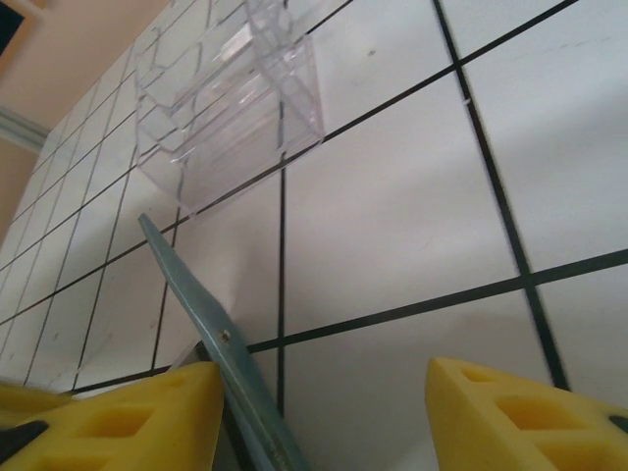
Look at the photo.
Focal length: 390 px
(1) Given the spot at (x=227, y=113) and the spot at (x=374, y=127), return the one closer to the camera.
Solution: the spot at (x=374, y=127)
(2) How far does the camera sit from the spot at (x=57, y=52)?
Solution: 63.1 cm
(3) How far into the scene is the spot at (x=46, y=410), counting from the camera?
Solution: 14.3 cm
(4) How far away from the viewer does the spot at (x=512, y=214) sit?
Solution: 12.6 cm
(5) Can you tell if the spot at (x=303, y=64) is more than 10 cm away from the camera? (yes/no)
Solution: yes
(6) What depth would a depth sensor at the camera report for the spot at (x=550, y=69)?
Solution: 13.7 cm
(7) Give me the direct distance from the spot at (x=374, y=127) to the spot at (x=227, y=113).
Solution: 14.2 cm
(8) What distance is there between the spot at (x=550, y=69) and the spot at (x=57, y=52)?
Solution: 74.9 cm
